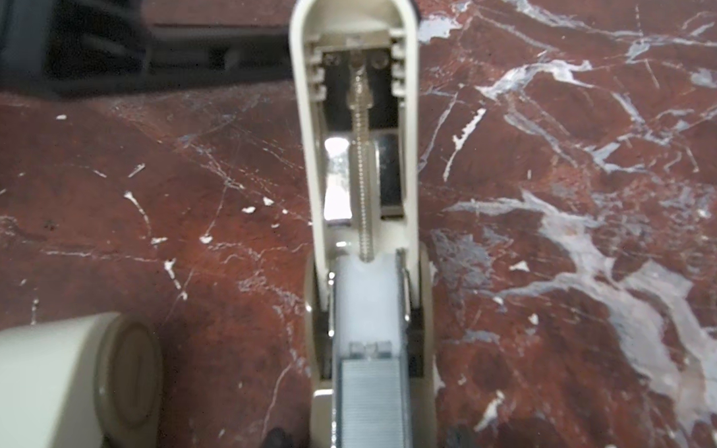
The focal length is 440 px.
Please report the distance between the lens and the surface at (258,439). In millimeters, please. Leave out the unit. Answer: 106
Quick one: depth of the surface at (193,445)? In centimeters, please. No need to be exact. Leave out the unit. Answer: 11
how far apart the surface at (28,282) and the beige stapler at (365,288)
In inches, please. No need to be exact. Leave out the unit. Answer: 4
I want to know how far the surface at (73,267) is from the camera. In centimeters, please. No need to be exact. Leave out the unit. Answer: 13
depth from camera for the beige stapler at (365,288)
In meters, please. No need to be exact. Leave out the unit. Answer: 0.10
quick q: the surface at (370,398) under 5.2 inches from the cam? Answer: yes
